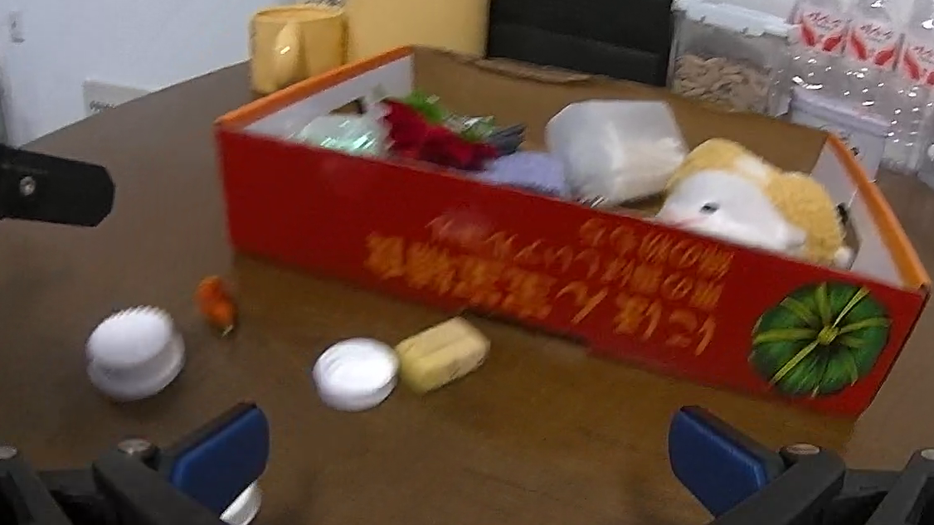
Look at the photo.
Put a dot at the midpoint of the yellow plush toy and the white cap located at x=352, y=374: is the yellow plush toy to the dot's right or left? Right
If a scanner swept across the photo starting from its right edge, which would it reach first, the yellow plush toy or the white cap located at x=352, y=374? The yellow plush toy
Would a line sliding down from the top of the photo reach the white cap located at x=352, y=374 before the yellow plush toy? No
